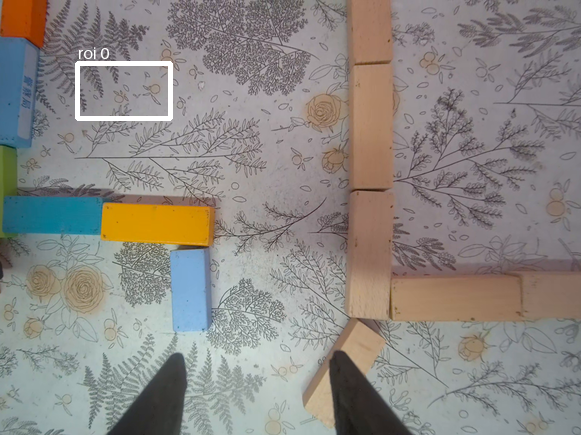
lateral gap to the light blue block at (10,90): 216 mm to the left
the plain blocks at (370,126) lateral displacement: 85 mm to the right
